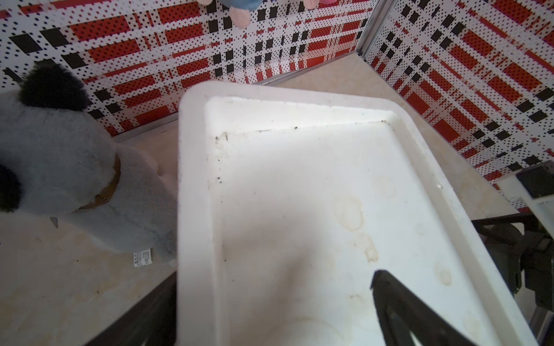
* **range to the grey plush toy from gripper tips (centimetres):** 23.0
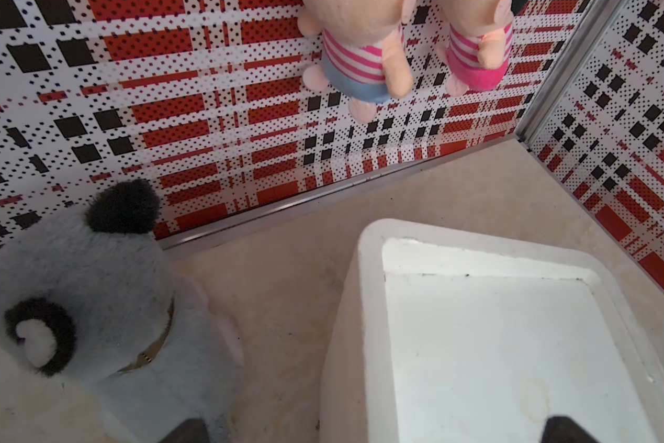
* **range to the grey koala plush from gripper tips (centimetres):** 22.0
